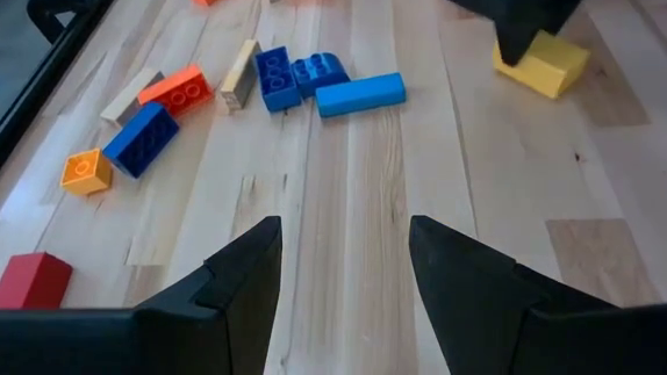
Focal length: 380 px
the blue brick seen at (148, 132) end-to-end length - 6.5 cm.
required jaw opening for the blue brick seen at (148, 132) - 3.7 cm.
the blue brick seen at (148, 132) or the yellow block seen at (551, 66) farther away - The blue brick.
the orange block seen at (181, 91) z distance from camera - 36.4 cm.
